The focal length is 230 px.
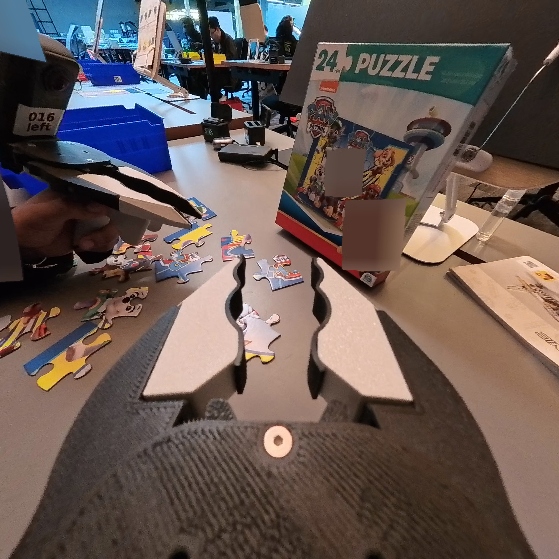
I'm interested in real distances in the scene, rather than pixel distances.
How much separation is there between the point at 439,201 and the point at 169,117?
89.1 centimetres

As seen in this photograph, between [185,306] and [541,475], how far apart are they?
0.263 meters

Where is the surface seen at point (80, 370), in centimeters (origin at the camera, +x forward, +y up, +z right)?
(21.3, -8.3, -18.1)

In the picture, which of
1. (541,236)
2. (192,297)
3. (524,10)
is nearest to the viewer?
(192,297)

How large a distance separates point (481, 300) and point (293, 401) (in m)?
0.245

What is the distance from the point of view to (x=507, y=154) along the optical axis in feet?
0.686

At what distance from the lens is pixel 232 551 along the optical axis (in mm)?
37

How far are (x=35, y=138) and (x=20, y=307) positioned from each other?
18.1 centimetres

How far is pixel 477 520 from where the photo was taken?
0.132ft

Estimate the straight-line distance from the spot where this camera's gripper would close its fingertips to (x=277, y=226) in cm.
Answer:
24.7

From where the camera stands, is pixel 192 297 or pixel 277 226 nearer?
pixel 192 297

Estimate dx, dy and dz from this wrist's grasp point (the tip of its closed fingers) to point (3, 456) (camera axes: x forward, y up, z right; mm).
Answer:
(18, -143, -201)

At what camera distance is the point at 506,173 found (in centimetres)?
21.4

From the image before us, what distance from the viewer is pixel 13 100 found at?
19.1cm

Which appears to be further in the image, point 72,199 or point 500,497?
point 72,199

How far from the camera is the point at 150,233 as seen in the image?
0.370 metres

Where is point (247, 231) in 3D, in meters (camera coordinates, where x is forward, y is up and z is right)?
(0.376, 0.077, -0.052)

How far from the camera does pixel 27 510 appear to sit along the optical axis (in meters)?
0.150

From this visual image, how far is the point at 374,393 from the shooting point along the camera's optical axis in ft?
0.207

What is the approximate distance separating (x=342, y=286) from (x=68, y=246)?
314 millimetres

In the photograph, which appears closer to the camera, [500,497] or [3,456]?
[500,497]

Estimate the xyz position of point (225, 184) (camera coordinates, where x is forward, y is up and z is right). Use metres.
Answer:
(0.499, 0.201, -0.114)

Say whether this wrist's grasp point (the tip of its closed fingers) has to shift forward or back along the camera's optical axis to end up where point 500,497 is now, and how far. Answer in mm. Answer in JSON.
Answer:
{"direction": "back", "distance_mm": 107}

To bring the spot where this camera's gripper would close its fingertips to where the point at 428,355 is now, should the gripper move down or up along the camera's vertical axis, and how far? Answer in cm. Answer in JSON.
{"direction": "down", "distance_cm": 8.8}

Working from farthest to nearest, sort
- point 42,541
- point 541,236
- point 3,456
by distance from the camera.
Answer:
point 541,236 → point 3,456 → point 42,541

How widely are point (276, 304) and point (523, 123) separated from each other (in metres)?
0.275

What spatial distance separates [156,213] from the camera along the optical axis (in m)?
0.227
